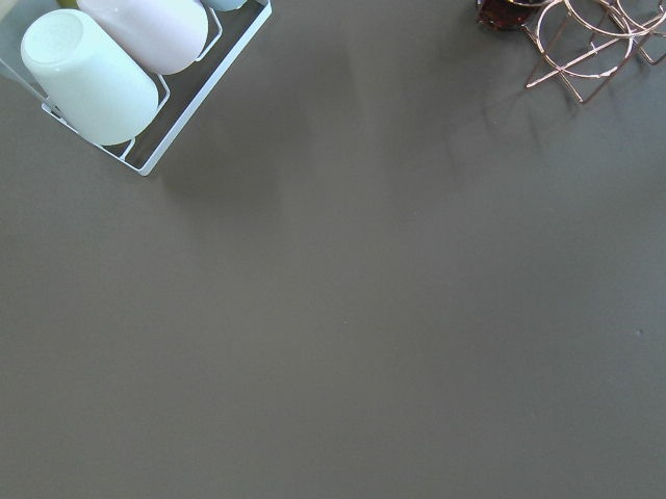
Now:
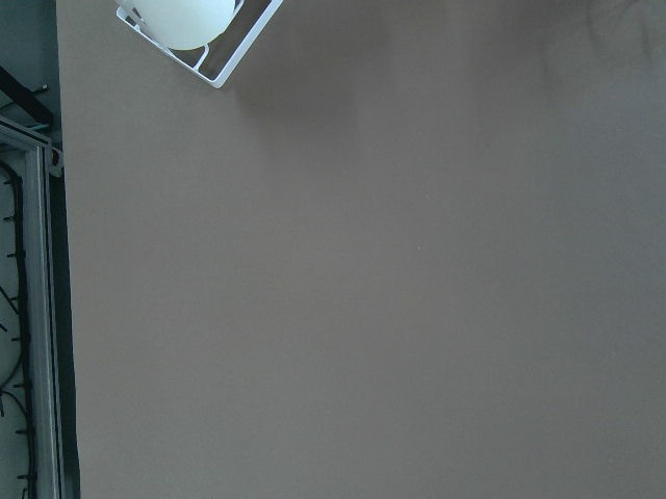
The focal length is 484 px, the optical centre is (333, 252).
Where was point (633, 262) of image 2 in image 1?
[541, 326]
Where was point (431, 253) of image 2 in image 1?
[357, 327]
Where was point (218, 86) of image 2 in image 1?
[144, 174]
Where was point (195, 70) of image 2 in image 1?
[121, 159]
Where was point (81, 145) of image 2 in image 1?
[2, 235]
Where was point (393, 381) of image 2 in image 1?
[328, 459]
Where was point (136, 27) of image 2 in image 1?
[62, 120]
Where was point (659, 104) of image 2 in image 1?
[550, 182]
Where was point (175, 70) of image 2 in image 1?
[101, 159]
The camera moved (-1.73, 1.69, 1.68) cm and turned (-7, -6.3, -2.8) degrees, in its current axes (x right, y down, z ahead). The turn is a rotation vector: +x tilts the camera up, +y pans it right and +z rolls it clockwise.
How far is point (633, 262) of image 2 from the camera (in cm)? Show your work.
Match in image 1: (541, 326)
Lens distortion: small
With the camera's turn undone = (541, 326) rotated by (7, 6.3, 2.8) degrees = (602, 280)
Shift in x = 602 - 633 = -31 px
Pixels from centre = 602 - 333 = 269 px
Depth = (focal length * move right - pixels from centre * move ahead) / shift = (484 * (-1.73) - 269 * 1.68) / (-31) = (-837.32 - 451.92) / (-31) = -1289.24 / (-31) = 41.6 cm
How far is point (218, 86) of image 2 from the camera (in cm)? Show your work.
Match in image 1: (144, 174)
Lens distortion: small
With the camera's turn undone = (144, 174) rotated by (7, 6.3, 2.8) degrees = (204, 108)
Shift in y = 108 - 86 = 22 px
Pixels from centre = 108 - 252 = -144 px
Depth = (focal length * move down - pixels from centre * move ahead) / shift = (484 * 1.69 - (-144) * 1.68) / 22 = (817.96 - (-241.92)) / 22 = 1059.88 / 22 = 48.2 cm
